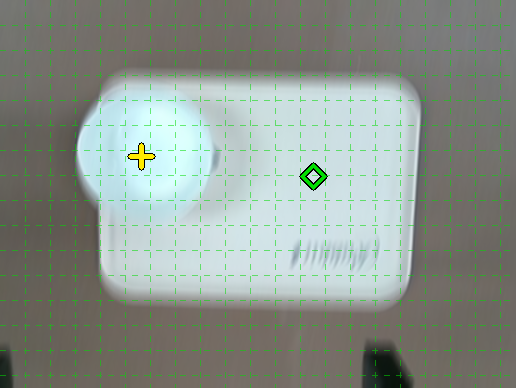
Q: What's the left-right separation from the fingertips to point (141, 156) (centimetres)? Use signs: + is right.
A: -7.2
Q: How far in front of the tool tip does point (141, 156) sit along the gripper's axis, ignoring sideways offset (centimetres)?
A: 39.7
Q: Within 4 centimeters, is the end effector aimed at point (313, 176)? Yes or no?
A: no
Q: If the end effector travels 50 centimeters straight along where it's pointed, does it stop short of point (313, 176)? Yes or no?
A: no
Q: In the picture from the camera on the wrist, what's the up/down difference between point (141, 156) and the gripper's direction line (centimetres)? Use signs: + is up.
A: 0.9
